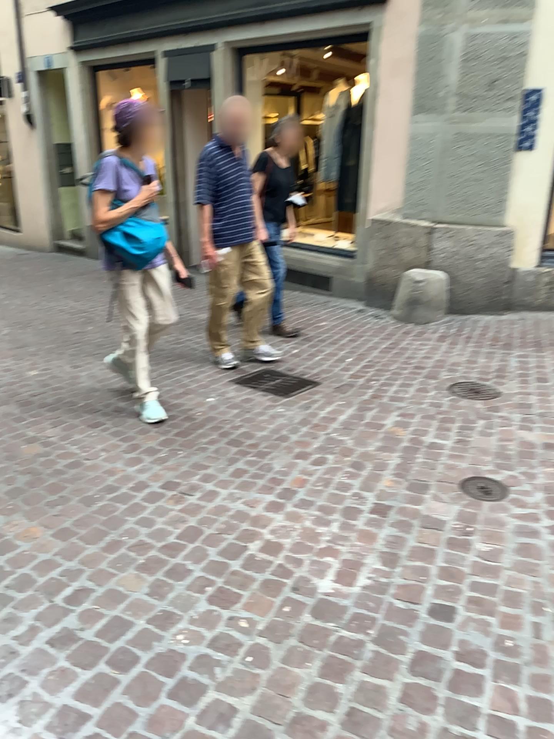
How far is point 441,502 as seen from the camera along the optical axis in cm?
258

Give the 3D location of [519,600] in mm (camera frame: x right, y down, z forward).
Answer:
(789, 774, 1991)

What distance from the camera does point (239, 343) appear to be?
473 centimetres

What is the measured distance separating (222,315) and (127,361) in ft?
3.29

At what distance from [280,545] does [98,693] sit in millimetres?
844

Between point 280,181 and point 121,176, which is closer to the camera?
point 121,176

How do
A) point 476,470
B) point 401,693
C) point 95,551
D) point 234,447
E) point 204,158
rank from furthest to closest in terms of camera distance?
1. point 204,158
2. point 234,447
3. point 476,470
4. point 95,551
5. point 401,693

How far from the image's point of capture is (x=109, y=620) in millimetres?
1924

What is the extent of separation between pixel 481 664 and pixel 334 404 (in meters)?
2.00

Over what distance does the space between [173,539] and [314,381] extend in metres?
1.88

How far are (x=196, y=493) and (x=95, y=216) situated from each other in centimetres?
153

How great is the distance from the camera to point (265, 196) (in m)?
4.78

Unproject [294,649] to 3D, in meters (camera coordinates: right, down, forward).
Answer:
(0.05, 0.84, 1.80)

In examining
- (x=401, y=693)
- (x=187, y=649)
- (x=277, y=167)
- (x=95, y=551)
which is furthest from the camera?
(x=277, y=167)

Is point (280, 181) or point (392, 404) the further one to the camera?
point (280, 181)

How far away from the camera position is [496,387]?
3.80 m

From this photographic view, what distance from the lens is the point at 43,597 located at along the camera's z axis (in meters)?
2.04

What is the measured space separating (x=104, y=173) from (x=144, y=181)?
0.68 feet

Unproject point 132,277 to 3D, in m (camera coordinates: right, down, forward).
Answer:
(-0.76, -0.45, 3.28)

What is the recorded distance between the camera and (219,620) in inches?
75.6

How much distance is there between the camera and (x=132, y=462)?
9.77 feet

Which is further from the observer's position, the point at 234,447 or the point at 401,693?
the point at 234,447

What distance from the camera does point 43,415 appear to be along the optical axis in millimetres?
3561
